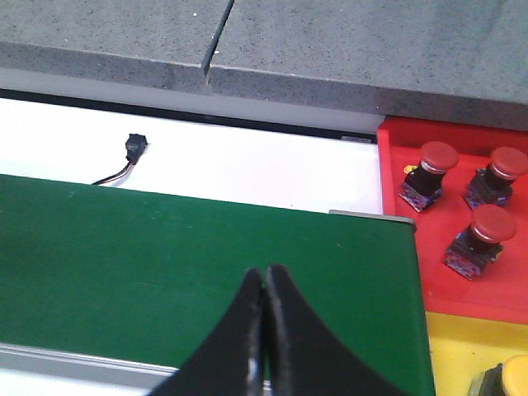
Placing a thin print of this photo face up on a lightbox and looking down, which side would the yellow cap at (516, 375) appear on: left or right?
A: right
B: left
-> A
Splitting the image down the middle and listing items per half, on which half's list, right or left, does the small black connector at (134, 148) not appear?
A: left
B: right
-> B
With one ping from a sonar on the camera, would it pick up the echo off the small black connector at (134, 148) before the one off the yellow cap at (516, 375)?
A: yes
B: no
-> B
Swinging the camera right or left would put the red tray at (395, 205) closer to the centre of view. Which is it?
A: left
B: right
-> B
